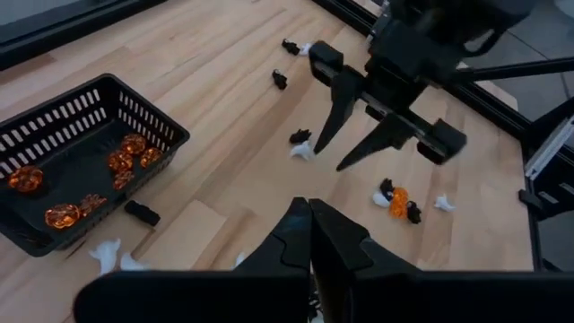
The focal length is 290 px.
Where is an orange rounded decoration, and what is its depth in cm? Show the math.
Position in the image: (24, 180)
Opposite edges: (26, 166), (26, 192)
Apparent size = 192 - 166 = 26 px
Real size ≈ 2.4 cm
Distance = focal length × real size / apparent size = 290 × 2.4 / 26 = 26.8 cm
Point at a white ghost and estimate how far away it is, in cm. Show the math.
Position in the image: (104, 252)
Opposite edges: (102, 242), (114, 265)
Apparent size = √((114 - 102)² + (265 - 242)²) = 26 px
Real size ≈ 2.4 cm
Distance = focal length × real size / apparent size = 290 × 2.4 / 26 = 26.8 cm
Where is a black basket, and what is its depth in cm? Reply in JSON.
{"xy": [63, 135], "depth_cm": 28.4}
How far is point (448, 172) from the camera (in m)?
0.49
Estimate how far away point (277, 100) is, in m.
0.44
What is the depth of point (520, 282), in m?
0.04
